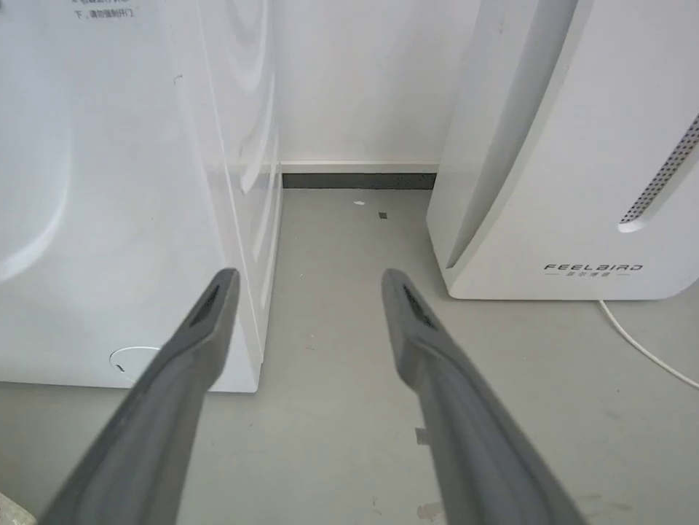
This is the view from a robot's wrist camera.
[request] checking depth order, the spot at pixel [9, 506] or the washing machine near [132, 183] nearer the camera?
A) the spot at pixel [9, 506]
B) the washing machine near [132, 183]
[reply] B
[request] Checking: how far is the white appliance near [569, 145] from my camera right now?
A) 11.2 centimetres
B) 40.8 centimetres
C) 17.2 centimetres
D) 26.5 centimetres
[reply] B
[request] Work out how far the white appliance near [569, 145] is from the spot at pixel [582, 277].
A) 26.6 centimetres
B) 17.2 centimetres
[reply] A
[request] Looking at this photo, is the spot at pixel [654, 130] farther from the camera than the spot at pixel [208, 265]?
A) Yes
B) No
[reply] A
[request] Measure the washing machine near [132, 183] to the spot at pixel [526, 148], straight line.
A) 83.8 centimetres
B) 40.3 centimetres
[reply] B
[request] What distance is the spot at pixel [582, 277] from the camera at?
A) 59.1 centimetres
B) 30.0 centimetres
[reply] A
